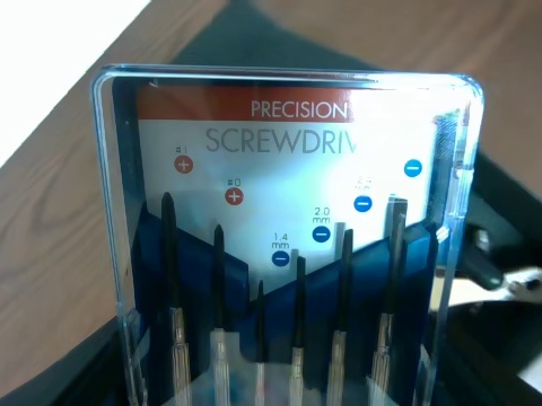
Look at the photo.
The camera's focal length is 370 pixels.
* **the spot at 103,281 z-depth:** 394 millimeters
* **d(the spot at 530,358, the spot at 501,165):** 163 millimeters
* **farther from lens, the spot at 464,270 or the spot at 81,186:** The spot at 81,186
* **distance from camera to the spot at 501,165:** 310 millimeters
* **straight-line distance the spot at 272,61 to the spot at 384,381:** 363 millimeters
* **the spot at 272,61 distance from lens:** 387 millimeters
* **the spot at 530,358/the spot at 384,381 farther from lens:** The spot at 530,358
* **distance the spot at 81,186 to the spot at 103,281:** 111 millimeters
